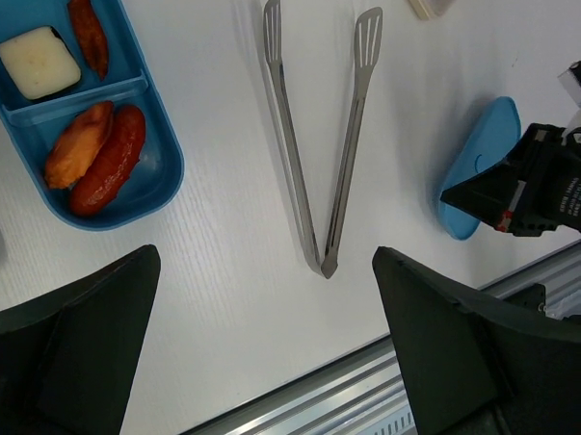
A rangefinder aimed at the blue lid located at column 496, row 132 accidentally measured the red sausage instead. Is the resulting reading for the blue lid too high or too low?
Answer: too low
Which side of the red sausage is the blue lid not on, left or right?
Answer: left
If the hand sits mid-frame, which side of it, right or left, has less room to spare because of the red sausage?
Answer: left
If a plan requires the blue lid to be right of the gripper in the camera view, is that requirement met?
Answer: yes
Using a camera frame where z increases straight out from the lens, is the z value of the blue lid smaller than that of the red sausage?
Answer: no
